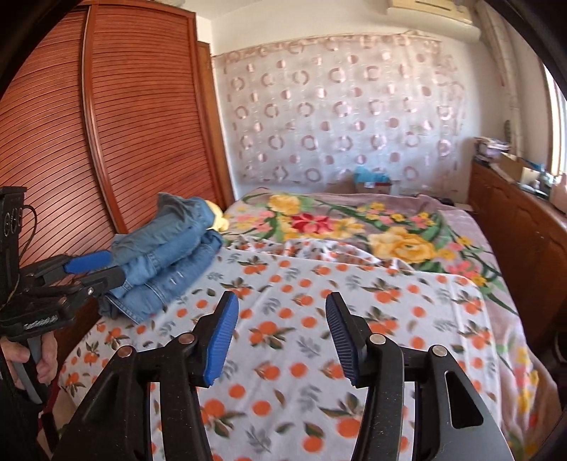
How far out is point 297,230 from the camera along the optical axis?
3.214 ft

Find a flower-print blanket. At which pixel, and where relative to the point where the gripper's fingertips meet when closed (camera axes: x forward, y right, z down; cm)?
[354, 227], offset (86.0, 33.0, -10.6)

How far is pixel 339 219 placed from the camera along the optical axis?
106.3 cm

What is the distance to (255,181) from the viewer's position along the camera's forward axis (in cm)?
221.6

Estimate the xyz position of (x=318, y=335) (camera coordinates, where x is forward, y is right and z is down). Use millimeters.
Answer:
(278, 47, 126)

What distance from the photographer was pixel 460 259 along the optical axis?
705 millimetres

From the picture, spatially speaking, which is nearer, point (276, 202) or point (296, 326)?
point (296, 326)

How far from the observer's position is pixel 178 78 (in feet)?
2.595

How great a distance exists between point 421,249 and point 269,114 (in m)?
1.704

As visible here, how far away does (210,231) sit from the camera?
0.415 meters

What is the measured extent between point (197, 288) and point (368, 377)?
36.3 centimetres

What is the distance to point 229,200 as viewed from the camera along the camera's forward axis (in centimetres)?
139.7

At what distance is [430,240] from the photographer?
837mm

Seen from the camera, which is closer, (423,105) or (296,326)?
(296,326)

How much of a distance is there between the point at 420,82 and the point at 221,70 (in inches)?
71.57

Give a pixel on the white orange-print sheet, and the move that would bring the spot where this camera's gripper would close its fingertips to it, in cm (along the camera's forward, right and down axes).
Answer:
[319,312], offset (18.1, 5.1, 6.7)

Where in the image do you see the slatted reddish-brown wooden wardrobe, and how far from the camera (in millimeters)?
[106,141], 550 millimeters

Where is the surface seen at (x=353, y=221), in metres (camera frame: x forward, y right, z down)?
(1.045, 0.342, -0.103)

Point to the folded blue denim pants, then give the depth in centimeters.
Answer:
(166,255), 33.6 centimeters

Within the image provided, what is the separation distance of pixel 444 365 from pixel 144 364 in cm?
11.4

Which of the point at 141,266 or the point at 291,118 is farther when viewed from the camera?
the point at 291,118
